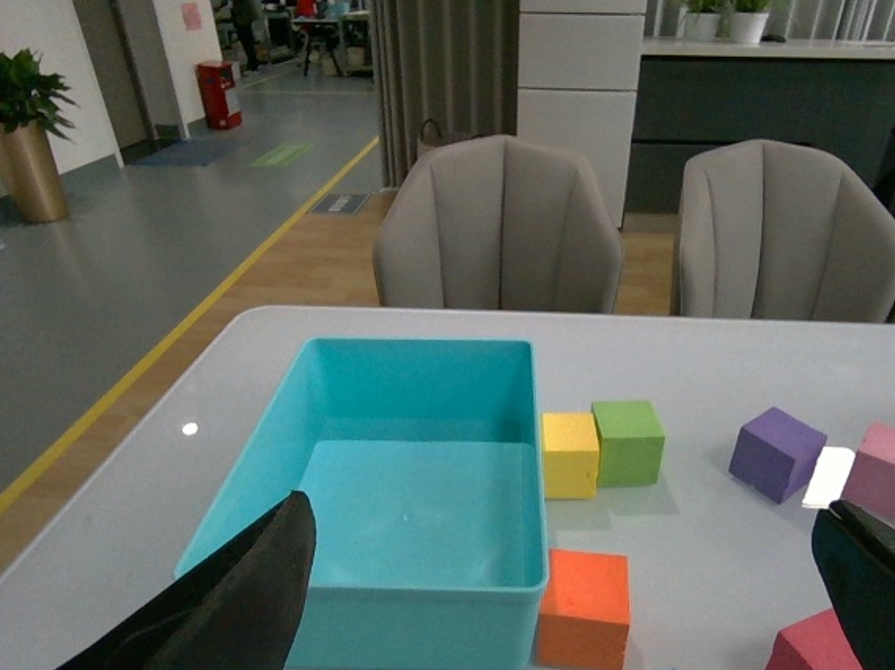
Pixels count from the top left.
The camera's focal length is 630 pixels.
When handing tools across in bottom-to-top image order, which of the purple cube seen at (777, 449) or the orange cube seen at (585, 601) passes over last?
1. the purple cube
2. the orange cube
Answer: 1
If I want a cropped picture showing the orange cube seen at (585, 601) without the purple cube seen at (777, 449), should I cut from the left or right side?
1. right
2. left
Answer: 1
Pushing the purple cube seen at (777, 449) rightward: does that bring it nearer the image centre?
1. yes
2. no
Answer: 2
